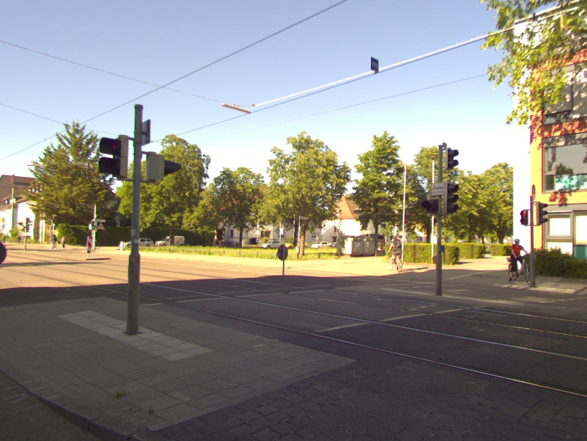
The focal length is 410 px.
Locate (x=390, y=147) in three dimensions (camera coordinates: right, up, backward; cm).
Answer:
(861, 632, -3680)

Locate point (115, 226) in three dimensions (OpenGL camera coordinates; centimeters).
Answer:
(-2750, -94, -6394)

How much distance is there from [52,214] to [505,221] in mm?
60416

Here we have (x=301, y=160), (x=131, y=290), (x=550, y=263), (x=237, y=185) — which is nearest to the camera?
(x=131, y=290)

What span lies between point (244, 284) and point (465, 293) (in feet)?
21.6

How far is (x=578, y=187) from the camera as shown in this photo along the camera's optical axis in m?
19.2

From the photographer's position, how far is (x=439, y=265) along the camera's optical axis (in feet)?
80.7

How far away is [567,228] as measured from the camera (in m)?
19.8

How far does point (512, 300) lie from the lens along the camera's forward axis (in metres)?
10.8

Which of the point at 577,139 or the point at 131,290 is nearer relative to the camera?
the point at 131,290

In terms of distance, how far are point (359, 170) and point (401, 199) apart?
15.5 feet

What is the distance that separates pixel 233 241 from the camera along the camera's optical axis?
78140mm

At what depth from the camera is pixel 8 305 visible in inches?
319

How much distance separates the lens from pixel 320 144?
32109 mm

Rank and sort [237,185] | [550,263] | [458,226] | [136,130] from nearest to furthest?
[136,130] < [550,263] < [458,226] < [237,185]

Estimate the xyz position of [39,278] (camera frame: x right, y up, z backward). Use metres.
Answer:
(-8.33, -1.85, -13.56)

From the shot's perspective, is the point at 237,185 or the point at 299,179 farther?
the point at 237,185

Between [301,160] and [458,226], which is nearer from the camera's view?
[301,160]

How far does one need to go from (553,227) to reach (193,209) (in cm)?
3636

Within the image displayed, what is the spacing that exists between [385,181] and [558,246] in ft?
56.4

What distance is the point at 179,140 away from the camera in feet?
164

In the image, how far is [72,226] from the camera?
5938 cm

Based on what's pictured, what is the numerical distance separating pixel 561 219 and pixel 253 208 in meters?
38.3
